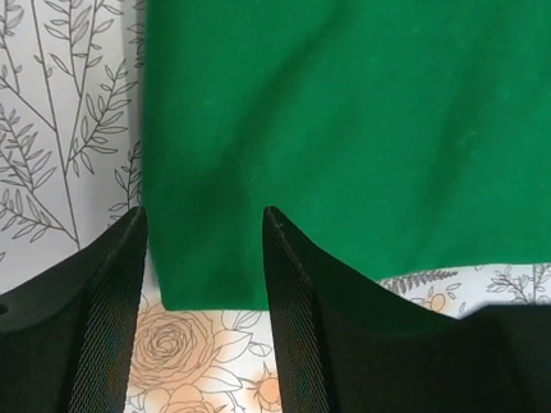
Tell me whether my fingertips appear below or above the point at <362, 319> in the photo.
above
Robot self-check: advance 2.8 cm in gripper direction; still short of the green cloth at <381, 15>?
yes
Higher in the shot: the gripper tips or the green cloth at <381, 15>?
the green cloth at <381, 15>
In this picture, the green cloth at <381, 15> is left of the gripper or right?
right
